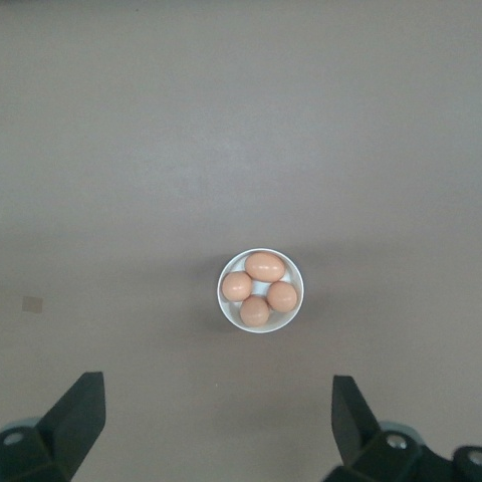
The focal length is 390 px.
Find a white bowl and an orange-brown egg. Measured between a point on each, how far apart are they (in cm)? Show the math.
White bowl: at (230, 308), depth: about 54.8 cm
Orange-brown egg: at (255, 310), depth: about 53.7 cm
Difference in the image plane: about 3.5 cm
Depth difference = 54.8 - 53.7 = 1.1 cm
Straight-line distance = sqrt(difference in the image plane^2 + depth difference^2) = sqrt(3.5^2 + 1.1^2) = 3.7 cm
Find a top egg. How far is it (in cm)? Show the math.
Location: (263, 266)
Opposite edges: (245, 267), (284, 267)
Size in the image = 284 - 245 = 39 px
Actual size: about 5.4 cm
Depth = focal length * actual size / size in the image = 390 * 5.4 / 39 = 54.0 cm
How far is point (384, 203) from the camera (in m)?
0.575
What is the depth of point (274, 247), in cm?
57.8
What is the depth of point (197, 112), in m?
0.555
